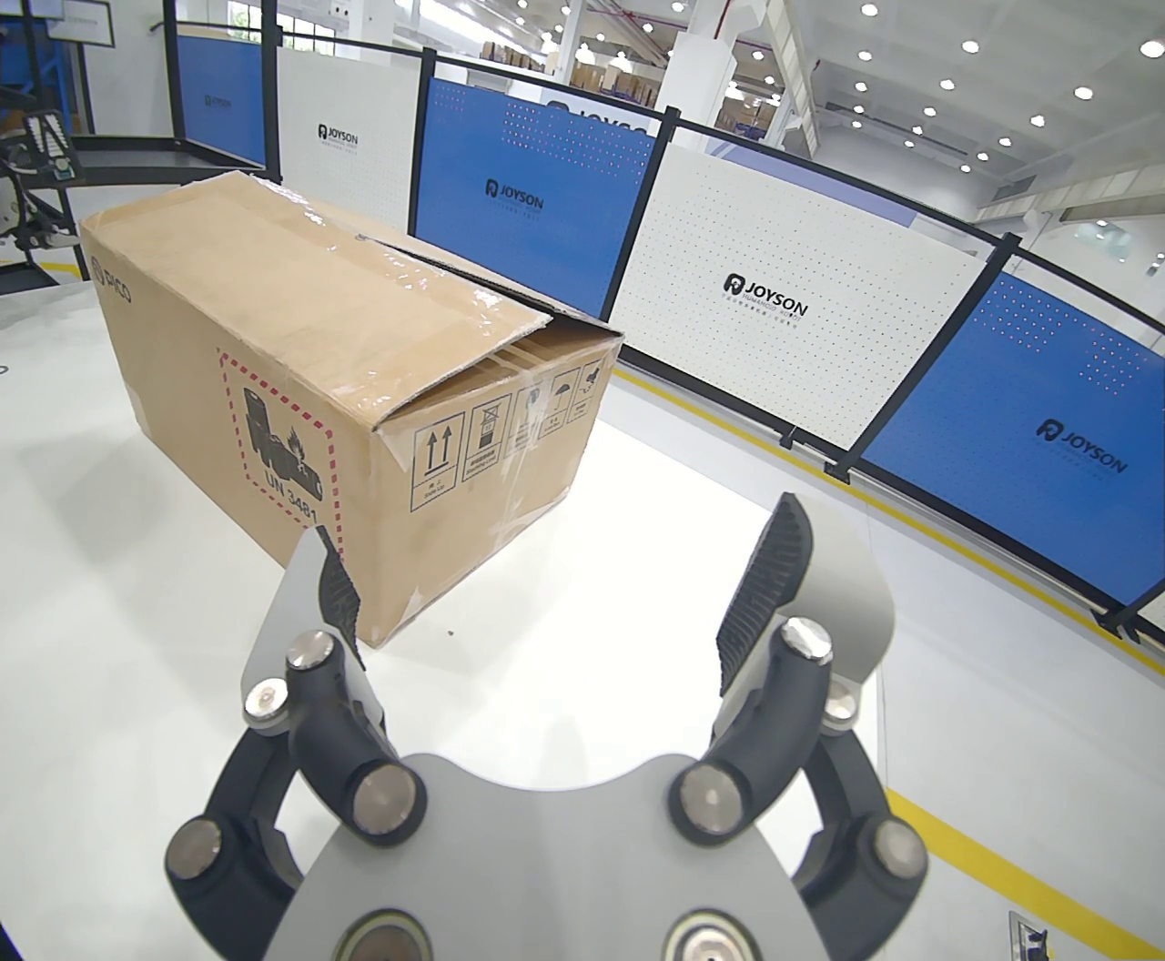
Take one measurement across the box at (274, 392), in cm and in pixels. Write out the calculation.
Real size ≈ 35.1 cm
Edges: (103, 317), (546, 512)
Apparent size = sqrt((546 - 103)^2 + (512 - 317)^2) = 484 px
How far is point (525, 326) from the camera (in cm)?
23.2
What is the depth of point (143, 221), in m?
0.252
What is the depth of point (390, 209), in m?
2.750
